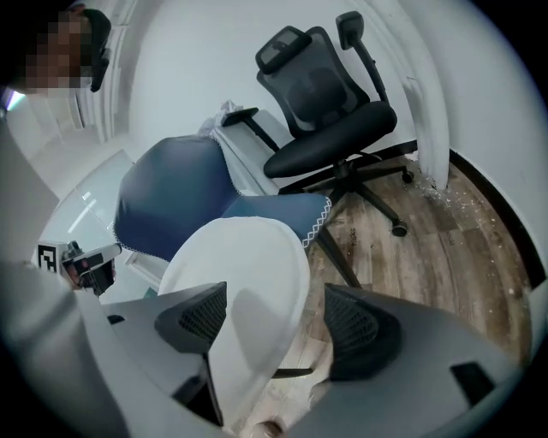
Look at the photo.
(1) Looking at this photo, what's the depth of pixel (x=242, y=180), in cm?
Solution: 58.2
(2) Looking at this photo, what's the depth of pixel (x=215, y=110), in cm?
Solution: 86.5
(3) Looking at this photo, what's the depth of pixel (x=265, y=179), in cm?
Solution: 53.0
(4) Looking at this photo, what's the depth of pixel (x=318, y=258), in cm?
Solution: 58.6
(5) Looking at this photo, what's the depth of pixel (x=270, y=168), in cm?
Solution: 49.4
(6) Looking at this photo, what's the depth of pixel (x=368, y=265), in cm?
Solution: 42.3
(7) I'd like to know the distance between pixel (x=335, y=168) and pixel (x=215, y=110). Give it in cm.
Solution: 113.6
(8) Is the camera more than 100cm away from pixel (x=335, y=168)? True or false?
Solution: false
